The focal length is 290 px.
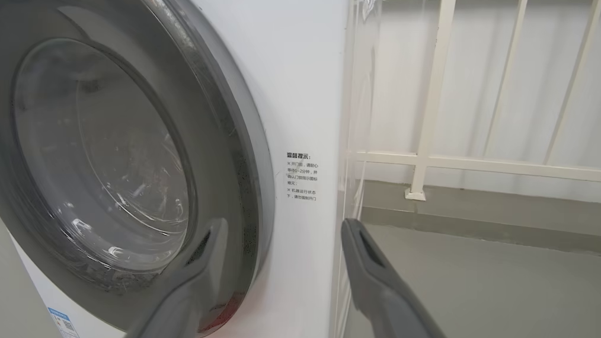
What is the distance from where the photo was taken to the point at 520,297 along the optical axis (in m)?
0.812

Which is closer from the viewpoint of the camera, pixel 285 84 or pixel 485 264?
pixel 285 84

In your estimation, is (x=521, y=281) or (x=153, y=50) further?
(x=521, y=281)

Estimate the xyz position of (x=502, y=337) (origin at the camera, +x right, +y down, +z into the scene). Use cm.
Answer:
(48.6, 40.3, 68.3)

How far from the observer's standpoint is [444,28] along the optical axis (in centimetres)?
103.8

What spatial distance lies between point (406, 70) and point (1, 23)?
1205 millimetres

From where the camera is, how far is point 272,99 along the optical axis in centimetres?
27.4

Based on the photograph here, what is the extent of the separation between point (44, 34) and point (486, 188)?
1.499 metres

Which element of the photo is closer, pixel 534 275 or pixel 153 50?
pixel 153 50

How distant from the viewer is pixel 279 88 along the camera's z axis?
27.0cm

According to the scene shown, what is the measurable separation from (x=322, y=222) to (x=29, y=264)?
24.22 inches

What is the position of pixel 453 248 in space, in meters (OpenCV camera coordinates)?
(0.534, 0.282, 1.038)

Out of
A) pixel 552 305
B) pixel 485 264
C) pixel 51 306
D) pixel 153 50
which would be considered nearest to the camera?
pixel 153 50

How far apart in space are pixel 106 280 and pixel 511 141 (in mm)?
1397

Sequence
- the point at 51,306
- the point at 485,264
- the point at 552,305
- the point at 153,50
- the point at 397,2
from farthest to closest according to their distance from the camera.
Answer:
the point at 397,2, the point at 485,264, the point at 552,305, the point at 51,306, the point at 153,50

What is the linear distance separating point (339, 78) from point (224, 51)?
105mm

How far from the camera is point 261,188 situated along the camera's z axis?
269 millimetres

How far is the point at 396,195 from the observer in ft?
4.161

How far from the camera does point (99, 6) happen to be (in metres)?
0.258

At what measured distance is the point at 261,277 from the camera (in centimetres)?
34.5

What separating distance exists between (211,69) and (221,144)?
0.061m

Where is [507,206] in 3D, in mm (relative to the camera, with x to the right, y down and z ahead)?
(806, 150, 1185)

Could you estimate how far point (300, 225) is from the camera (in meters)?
0.307
